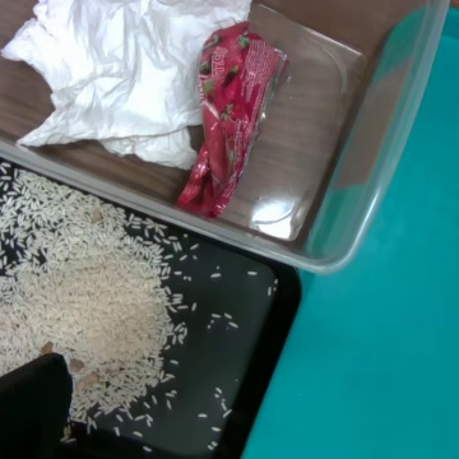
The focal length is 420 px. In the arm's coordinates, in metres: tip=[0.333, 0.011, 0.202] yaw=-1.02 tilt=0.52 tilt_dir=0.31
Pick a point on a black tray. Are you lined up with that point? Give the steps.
Black tray: pixel (227, 357)
Going straight down, the gripper lands at: (230, 289)
Offset right in the image ~ -0.001 m
Offset up in the image ~ -0.050 m
Image right, in the arm's axes = (cos(yaw), sin(yaw)) = (cos(-1.02), sin(-1.02)) = (0.523, -0.852)
Image up, in the arm's axes = (-sin(yaw), cos(yaw)) = (0.852, 0.523)
Move = offset right * image right + offset up * image up = -0.001 * (0.523, -0.852) + (-0.050) * (0.852, 0.523) = (-0.043, -0.025) m
Goal = tip + move = (0.333, 0.011) + (-0.043, -0.025) = (0.290, -0.014) m
Length of the move = sqrt((-0.043)**2 + (-0.025)**2) = 0.050 m
Lined up (within 0.02 m)? 0.050 >= 0.02, so no
